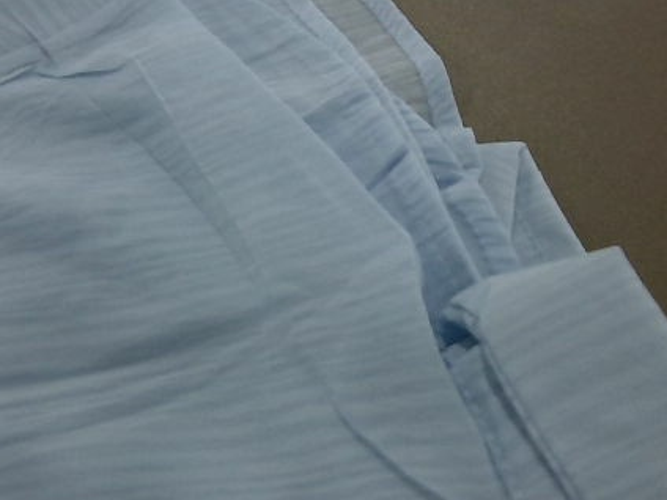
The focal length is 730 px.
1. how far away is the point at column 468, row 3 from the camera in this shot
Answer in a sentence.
Relative to the camera, the point at column 468, row 3 sits at a depth of 238 mm.
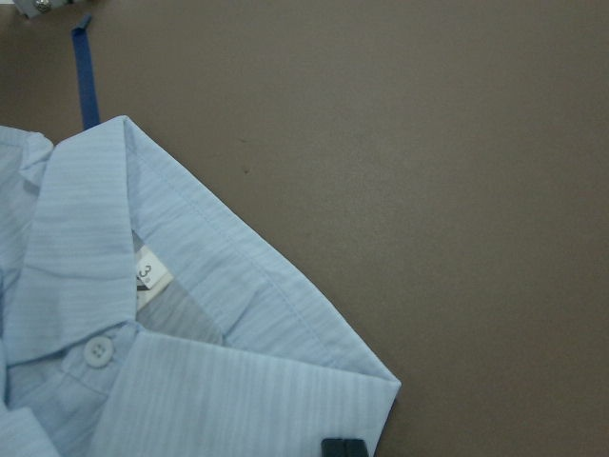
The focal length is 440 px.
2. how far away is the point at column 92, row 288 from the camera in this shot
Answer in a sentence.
Relative to the camera, the point at column 92, row 288 sits at a depth of 199 mm.
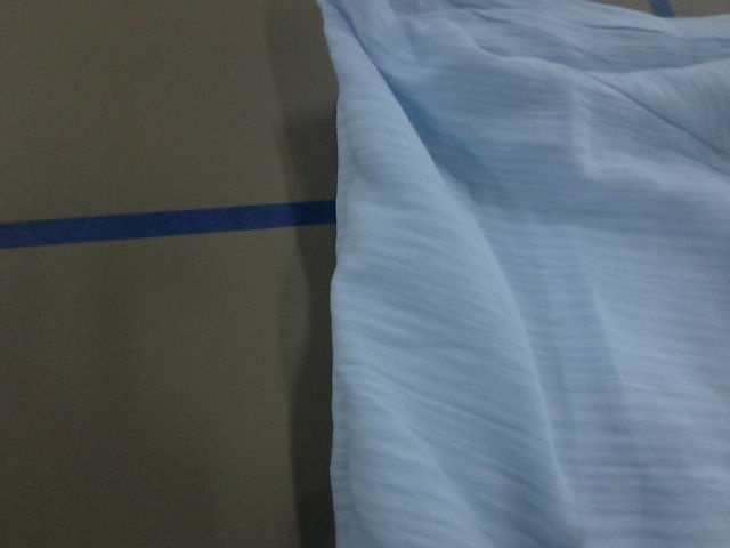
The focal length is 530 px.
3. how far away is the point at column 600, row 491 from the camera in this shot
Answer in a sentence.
Relative to the camera, the point at column 600, row 491 sits at a depth of 154 mm.
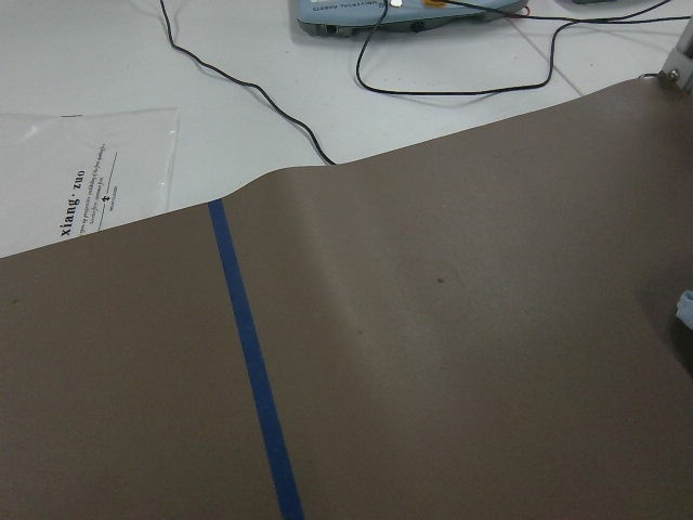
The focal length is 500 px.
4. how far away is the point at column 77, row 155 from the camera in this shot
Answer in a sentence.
Relative to the camera, the point at column 77, row 155 sits at a depth of 535 mm.
